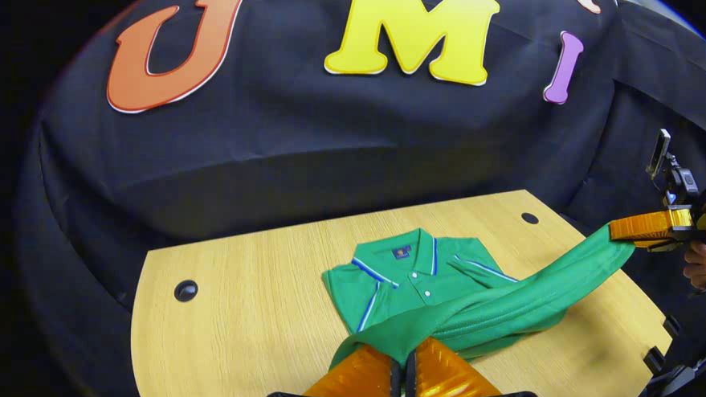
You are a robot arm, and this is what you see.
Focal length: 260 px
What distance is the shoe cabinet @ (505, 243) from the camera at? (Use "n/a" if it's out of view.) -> n/a
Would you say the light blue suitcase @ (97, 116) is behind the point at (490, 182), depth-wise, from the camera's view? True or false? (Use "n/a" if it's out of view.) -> n/a
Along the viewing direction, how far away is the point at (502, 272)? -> About 409 millimeters
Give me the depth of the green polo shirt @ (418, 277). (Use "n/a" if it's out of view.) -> About 423 millimeters
